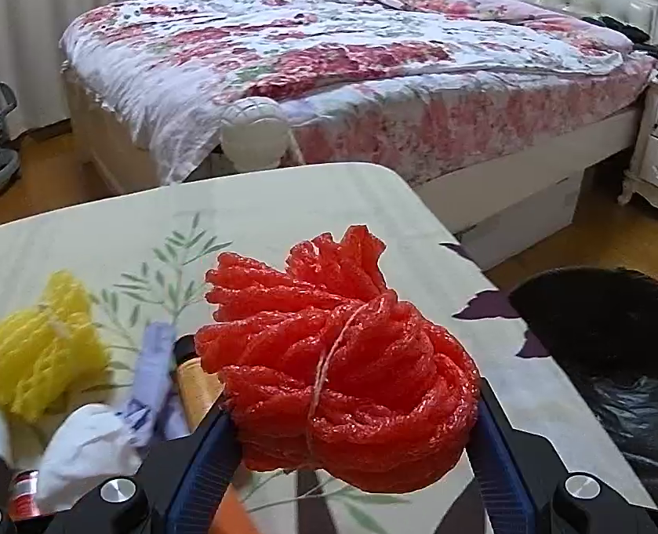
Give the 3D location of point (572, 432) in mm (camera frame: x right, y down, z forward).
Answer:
(121, 82, 208)

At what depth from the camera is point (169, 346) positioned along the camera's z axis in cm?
22.4

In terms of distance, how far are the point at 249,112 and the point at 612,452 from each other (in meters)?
0.527

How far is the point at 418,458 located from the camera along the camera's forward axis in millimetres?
92

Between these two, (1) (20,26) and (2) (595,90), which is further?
(1) (20,26)

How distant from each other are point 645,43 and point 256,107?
1.774m

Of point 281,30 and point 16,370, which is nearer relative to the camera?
point 16,370

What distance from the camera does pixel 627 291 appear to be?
1.350 feet

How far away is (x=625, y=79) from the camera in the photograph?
127.6 cm

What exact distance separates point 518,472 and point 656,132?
74.64 inches

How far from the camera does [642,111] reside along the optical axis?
4.895 feet

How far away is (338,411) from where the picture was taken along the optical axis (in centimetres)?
9.6

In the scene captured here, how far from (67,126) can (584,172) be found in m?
2.663

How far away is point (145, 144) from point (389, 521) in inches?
26.85

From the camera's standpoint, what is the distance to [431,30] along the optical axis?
113.0cm

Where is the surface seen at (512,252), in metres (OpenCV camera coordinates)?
(0.552, -0.046, 1.379)

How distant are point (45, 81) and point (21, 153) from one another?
1.413 feet

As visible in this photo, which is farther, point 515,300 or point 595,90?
point 595,90

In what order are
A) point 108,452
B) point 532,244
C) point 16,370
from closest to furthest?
point 108,452 < point 16,370 < point 532,244

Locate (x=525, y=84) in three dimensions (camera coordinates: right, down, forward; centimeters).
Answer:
(44.0, -41.5, 96.7)

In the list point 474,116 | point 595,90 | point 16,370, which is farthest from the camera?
point 595,90

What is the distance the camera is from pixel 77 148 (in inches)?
83.82

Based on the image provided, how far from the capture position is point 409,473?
9.4 cm
